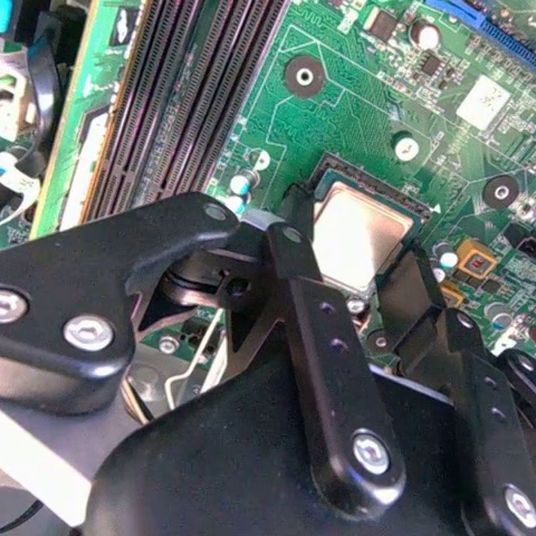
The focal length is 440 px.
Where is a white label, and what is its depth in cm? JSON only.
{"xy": [487, 97], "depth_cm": 13.4}
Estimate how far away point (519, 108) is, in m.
0.136
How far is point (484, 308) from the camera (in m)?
0.176
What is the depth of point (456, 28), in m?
0.125
